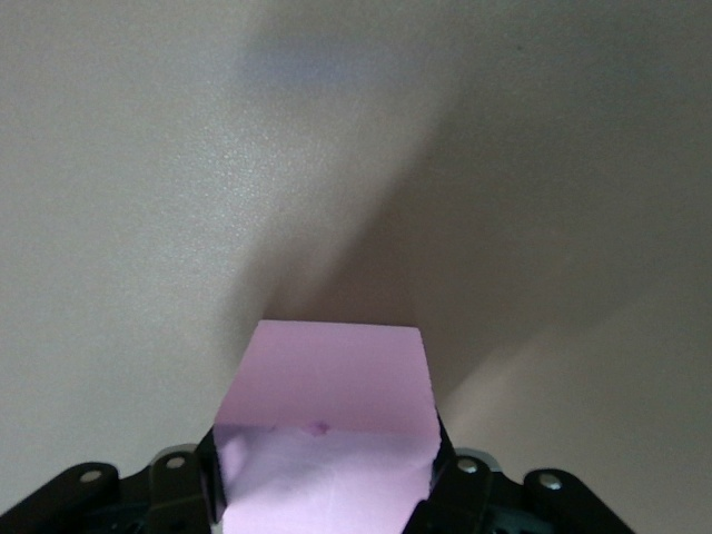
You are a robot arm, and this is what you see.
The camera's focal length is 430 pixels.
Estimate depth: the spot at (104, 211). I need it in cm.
15.3 centimeters

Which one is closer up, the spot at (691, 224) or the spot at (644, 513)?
The spot at (691, 224)

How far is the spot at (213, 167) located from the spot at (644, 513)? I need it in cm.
24.0 centimeters

